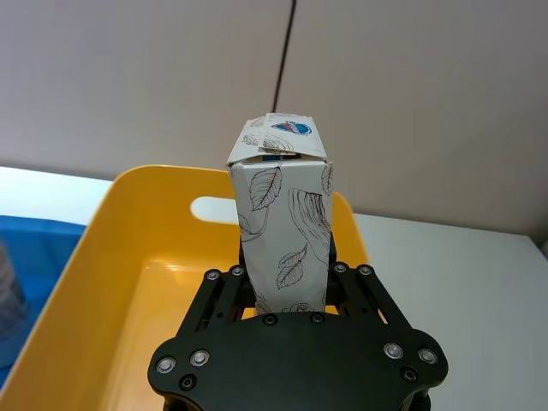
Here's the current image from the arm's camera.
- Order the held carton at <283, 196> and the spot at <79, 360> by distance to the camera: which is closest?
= held carton at <283, 196>
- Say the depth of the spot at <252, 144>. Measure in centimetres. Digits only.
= 12.5
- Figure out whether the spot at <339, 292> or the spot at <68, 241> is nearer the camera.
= spot at <339, 292>
